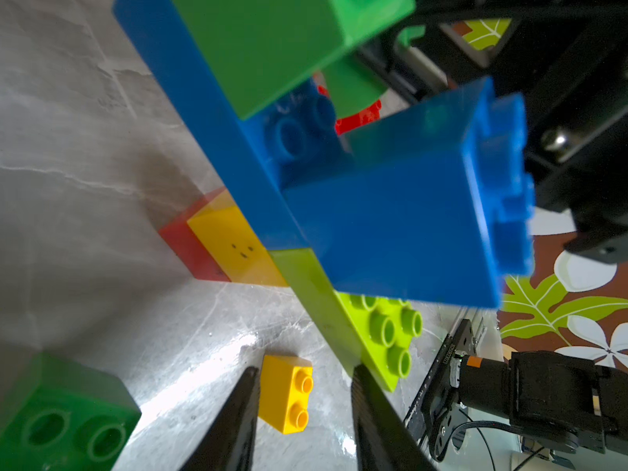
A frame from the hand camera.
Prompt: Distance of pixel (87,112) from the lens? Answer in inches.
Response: Approx. 4.4 inches.

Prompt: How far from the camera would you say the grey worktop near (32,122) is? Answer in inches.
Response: Approx. 3.9 inches.

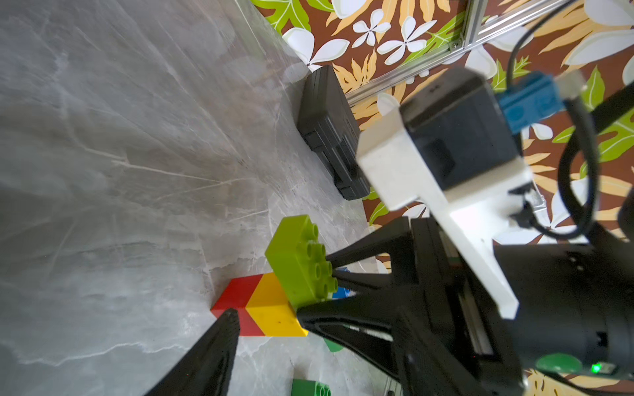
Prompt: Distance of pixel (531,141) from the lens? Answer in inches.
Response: Approx. 21.9 inches.

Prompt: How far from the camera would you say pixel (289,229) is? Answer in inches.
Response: Approx. 5.3 inches.

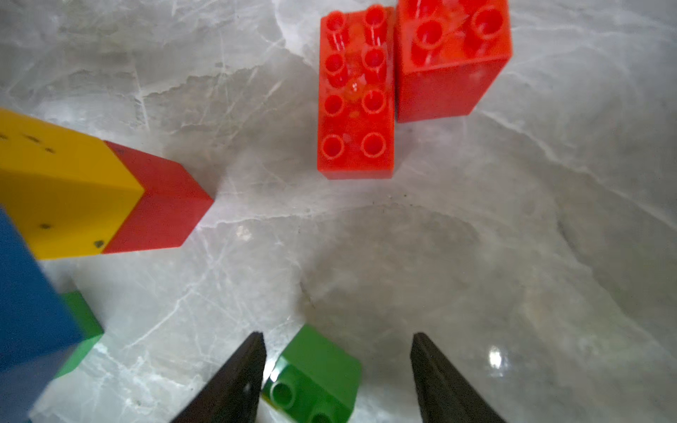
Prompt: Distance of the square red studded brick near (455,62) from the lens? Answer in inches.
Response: Approx. 2.9 inches.

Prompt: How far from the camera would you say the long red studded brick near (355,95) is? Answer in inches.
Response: Approx. 3.8 inches.

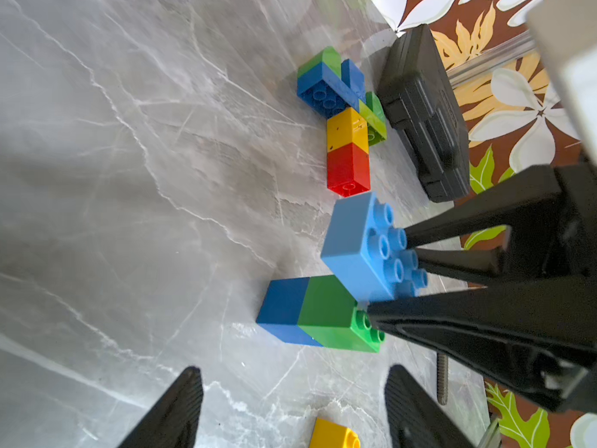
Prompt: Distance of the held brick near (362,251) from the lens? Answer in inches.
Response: Approx. 4.4 inches.

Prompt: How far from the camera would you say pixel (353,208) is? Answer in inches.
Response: Approx. 5.0 inches.

